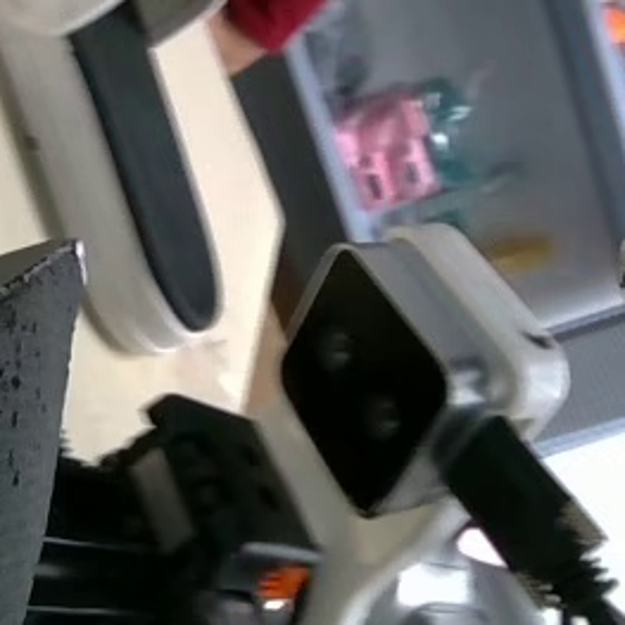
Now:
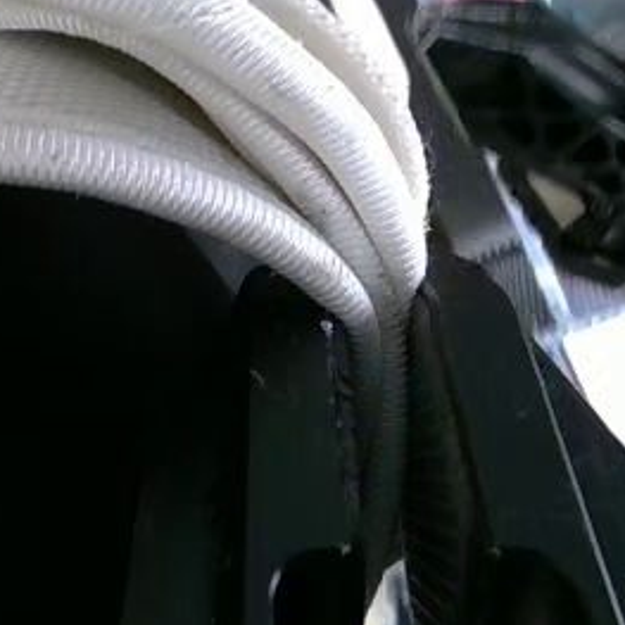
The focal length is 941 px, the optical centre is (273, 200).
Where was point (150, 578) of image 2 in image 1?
on the gripper
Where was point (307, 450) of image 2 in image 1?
on the gripper
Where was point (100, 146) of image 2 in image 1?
out of view
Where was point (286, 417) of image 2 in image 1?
on the gripper
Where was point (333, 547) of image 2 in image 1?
on the gripper
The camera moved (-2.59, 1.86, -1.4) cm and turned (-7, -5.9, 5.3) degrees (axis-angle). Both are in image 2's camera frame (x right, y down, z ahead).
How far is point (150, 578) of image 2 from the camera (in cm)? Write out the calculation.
Match in image 1: it moves with the camera, so can't triangulate
Estimated depth: about 5.9 cm
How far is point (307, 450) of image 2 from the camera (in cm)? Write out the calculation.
Match in image 1: it moves with the camera, so can't triangulate
Estimated depth: about 6.3 cm
